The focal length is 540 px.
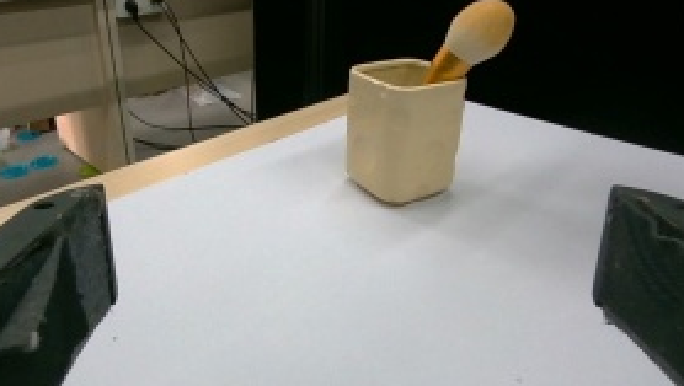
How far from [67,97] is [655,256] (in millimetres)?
1744

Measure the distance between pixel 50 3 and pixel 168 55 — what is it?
403 mm

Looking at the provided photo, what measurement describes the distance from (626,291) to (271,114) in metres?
1.619

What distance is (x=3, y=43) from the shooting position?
136.8 cm

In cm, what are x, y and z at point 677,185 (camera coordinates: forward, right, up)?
(54.5, 33.1, 0.8)

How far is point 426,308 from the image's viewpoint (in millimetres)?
364

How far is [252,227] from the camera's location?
44.4 cm

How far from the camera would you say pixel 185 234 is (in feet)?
1.417

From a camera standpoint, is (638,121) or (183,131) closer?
(638,121)

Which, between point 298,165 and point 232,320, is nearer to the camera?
point 232,320

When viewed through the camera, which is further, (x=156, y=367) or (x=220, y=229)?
(x=220, y=229)

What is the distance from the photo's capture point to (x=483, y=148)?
60.9 cm

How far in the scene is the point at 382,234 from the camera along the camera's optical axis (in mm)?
441

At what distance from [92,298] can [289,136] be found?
0.540m

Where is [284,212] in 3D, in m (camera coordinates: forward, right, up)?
(0.467, -0.051, -0.017)

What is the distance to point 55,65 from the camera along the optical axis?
1.494 metres

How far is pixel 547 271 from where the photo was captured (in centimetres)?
40.7

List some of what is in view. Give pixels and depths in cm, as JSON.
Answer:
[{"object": "cup", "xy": [404, 129], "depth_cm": 43.6}]
